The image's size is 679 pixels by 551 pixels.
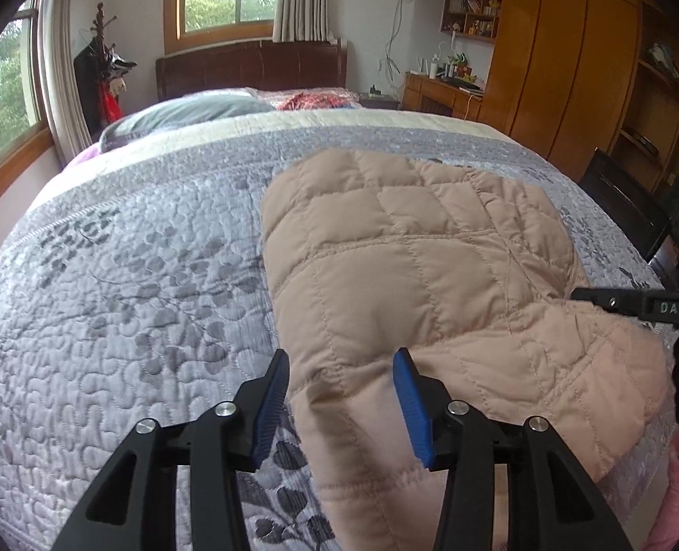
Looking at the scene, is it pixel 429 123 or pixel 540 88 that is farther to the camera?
pixel 540 88

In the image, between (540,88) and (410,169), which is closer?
(410,169)

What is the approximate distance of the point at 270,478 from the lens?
0.138 m

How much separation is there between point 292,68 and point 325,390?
2.805m

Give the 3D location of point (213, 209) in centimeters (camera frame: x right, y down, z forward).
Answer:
(-15.5, -8.3, 31.5)

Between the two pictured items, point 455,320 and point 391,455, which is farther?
point 455,320

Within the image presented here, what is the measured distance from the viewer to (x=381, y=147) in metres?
0.470

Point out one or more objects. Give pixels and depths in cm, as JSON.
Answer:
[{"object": "tan quilted jacket", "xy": [413, 264], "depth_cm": 14.3}, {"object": "grey pillow", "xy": [181, 113], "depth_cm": 75.4}, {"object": "dark wooden headboard", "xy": [249, 67], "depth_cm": 192.9}, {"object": "grey quilted bedspread", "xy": [135, 269], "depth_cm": 24.1}]

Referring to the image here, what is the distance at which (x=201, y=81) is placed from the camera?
6.099 ft

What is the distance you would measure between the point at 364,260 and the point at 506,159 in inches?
24.30

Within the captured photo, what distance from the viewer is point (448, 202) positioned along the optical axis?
0.174 meters

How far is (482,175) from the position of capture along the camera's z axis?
0.191 m

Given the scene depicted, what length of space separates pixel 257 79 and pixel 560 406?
2828 mm

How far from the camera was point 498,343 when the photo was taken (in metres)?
0.117

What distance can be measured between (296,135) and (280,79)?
90.09 inches

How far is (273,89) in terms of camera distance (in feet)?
7.045

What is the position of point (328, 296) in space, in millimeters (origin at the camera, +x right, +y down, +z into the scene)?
(-5, 11, 143)

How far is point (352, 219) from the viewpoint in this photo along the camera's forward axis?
16.6cm
